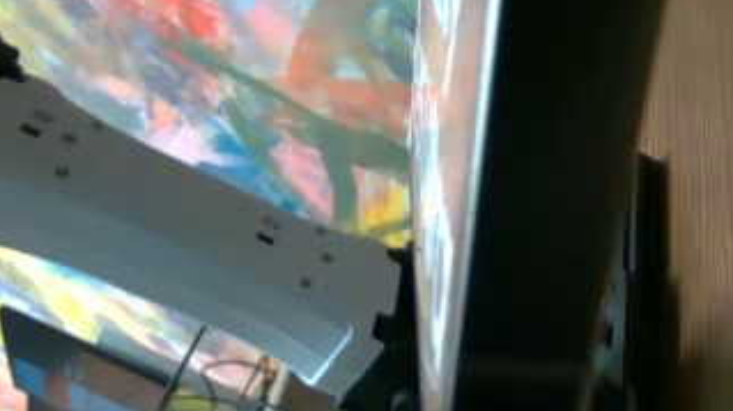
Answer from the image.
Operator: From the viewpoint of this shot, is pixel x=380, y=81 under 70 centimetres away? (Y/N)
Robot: N.
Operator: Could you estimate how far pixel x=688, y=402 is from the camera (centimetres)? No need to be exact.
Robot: ~38 centimetres.
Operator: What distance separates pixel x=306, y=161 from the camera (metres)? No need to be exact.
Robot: ~1.27 metres.
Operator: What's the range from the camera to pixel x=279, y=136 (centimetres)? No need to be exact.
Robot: ~124 centimetres.
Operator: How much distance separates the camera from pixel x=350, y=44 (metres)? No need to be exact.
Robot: ~1.05 metres.
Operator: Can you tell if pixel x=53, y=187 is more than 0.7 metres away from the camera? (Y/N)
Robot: N.
